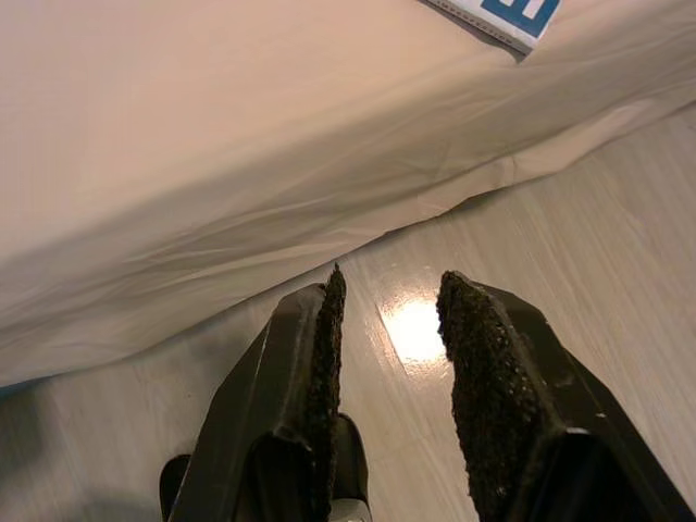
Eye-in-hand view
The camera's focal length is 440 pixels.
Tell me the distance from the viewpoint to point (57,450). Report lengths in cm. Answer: About 65.4cm.
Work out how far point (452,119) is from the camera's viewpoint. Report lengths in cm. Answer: Estimated at 31.3cm.
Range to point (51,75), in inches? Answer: It's 10.7in away.
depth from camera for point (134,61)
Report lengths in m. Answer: Looks like 0.275m.
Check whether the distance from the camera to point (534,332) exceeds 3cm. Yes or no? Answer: yes
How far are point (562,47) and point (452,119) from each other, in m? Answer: Straight line: 0.085m.
